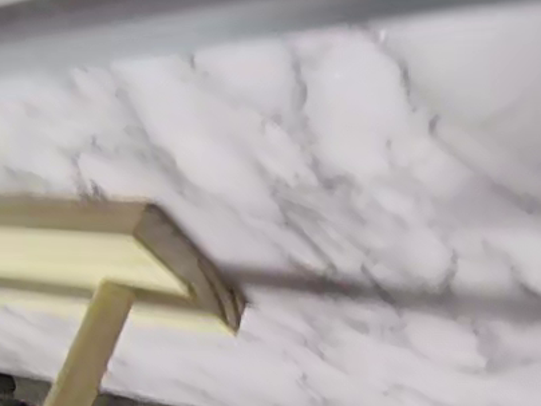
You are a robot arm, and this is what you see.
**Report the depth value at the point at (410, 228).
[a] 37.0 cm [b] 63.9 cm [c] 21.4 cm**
[c]

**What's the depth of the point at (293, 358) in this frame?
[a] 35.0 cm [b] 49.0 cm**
[a]

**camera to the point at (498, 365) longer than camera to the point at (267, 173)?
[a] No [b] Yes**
[b]

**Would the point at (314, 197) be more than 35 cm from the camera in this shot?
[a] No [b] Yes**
[a]

